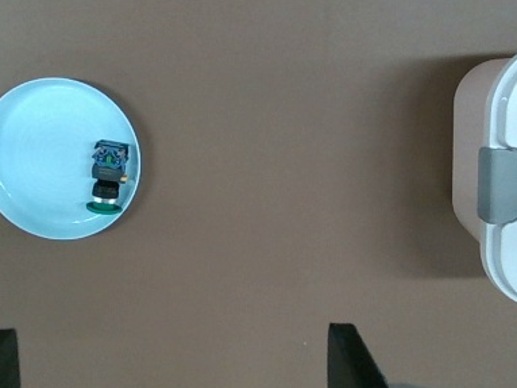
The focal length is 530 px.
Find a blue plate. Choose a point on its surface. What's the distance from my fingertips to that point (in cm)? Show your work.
Where the fingertips would meet: pixel (176, 335), depth: about 16.4 cm
Blue plate: pixel (38, 137), depth: about 59.2 cm
Ahead = object depth - fingertip depth = 59.2 - 16.4 = 42.8 cm
Right of the fingertips: about -18.3 cm
Down from the fingertips: about -6.2 cm
Total distance = sqrt(ahead^2 + right^2 + down^2) = sqrt(42.8^2 + (-18.3)^2 + (-6.2)^2) = 47.0 cm
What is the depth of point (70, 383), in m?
0.647
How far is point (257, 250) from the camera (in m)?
0.610
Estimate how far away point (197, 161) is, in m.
0.594
